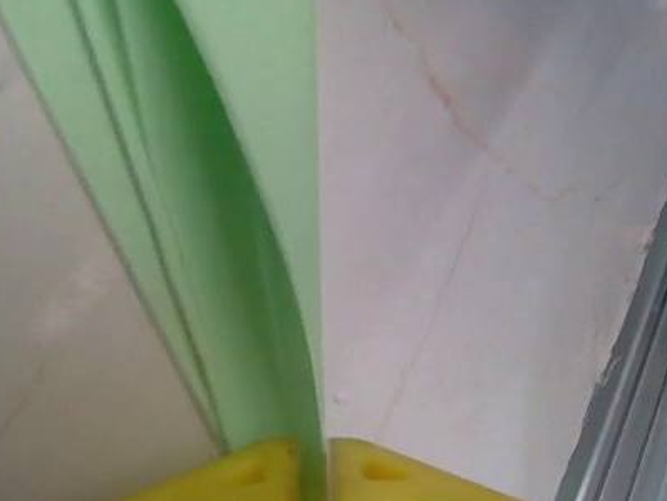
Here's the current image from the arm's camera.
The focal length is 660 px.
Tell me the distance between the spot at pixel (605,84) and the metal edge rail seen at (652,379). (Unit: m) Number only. 0.120
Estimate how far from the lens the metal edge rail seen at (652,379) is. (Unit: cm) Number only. 25.1
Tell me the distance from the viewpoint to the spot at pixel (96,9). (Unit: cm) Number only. 7.0
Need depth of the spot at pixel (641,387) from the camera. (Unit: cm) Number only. 23.9
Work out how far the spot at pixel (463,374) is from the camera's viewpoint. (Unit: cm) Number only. 14.1
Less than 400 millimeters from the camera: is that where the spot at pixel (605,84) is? Yes
